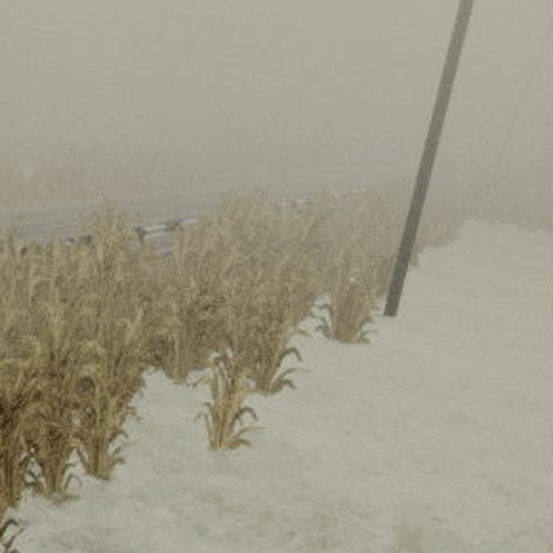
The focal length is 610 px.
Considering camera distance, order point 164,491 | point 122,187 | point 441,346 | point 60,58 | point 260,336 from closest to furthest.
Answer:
point 164,491 → point 260,336 → point 441,346 → point 122,187 → point 60,58

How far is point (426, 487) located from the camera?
7784mm

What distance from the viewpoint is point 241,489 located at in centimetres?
700

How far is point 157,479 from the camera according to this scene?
22.6 ft

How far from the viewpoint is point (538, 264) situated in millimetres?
29473

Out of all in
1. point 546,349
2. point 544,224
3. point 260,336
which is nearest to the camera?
point 260,336

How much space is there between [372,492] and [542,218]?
3364cm

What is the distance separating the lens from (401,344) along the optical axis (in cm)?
1407

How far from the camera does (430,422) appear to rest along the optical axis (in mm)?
9873

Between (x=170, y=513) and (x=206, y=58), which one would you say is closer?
(x=170, y=513)

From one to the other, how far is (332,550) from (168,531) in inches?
69.3

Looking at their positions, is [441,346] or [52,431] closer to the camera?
[52,431]

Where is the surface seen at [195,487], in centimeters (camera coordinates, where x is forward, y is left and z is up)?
(687, 96, -251)

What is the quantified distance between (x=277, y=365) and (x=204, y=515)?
3.15 m

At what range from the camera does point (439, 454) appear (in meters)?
8.77

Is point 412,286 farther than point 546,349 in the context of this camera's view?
Yes

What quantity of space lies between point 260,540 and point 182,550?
873 mm

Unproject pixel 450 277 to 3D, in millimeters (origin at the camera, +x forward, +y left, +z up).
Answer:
(23767, -6291, -291)
